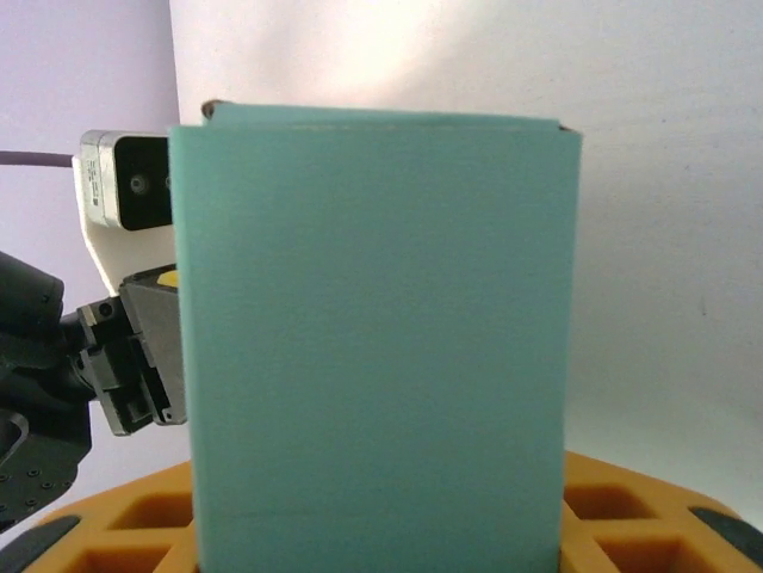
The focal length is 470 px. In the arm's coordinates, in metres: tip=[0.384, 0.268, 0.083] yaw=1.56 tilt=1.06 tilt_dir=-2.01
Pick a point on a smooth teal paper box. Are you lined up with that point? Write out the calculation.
Smooth teal paper box: at (374, 259)
Spot straight below the gripper: (578, 407)
Offset right in the picture ≈ 0.032 m, ignoring height (the point only appears left of the landing spot because of the viewpoint)
Offset up in the picture ≈ 0.042 m
Picture right, in the arm's axes = (cos(yaw), sin(yaw)) = (cos(1.56), sin(1.56)) = (0.011, 1.000)
Picture up, in the arm's axes = (-sin(yaw), cos(yaw)) = (-1.000, 0.011)
Move = offset right × picture right + offset up × picture up = 0.032 × (0.011, 1.000) + 0.042 × (-1.000, 0.011) = (-0.042, 0.032) m
Goal = tip + move = (0.384, 0.268) + (-0.042, 0.032) = (0.342, 0.300) m
Length of the move = √((-0.042)² + 0.032²) = 0.053 m
Lined up (within 0.02 m)? 0.053 ≥ 0.02, so no
